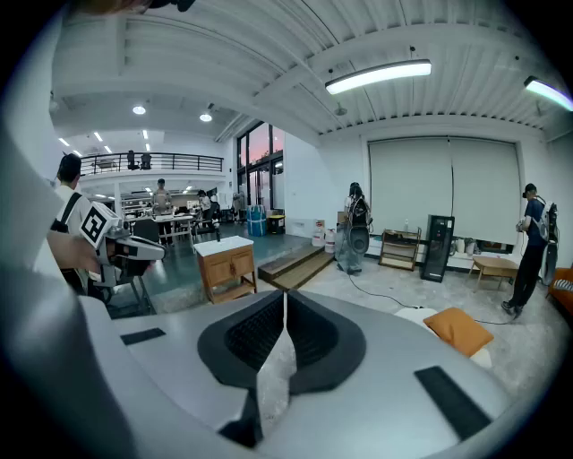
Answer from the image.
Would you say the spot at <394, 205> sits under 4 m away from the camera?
yes

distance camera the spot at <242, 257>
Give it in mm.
Maybe 1508 mm.

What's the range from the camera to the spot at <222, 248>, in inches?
About 54.7 in.

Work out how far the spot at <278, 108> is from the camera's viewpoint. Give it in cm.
Somewhere near 194.0 cm.

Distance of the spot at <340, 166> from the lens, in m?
Somewhere near 2.929 m.

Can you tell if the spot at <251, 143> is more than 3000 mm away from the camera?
yes

